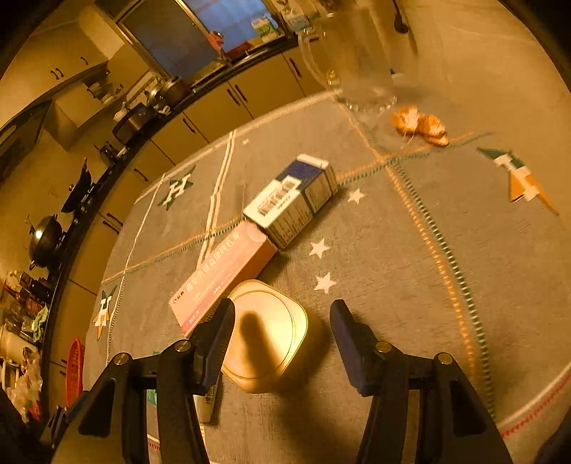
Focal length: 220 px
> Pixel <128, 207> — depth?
Approx. 1028 mm
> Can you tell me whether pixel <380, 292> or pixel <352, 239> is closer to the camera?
Pixel <380, 292>
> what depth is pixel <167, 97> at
Approx. 1278 mm
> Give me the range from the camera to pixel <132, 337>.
Approx. 215 mm
